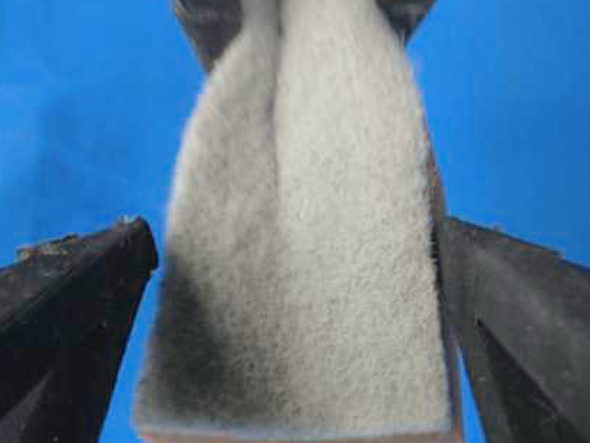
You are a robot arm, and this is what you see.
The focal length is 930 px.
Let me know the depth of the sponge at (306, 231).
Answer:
160 mm
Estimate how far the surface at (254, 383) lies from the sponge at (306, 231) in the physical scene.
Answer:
29 mm
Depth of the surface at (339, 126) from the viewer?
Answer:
167 mm
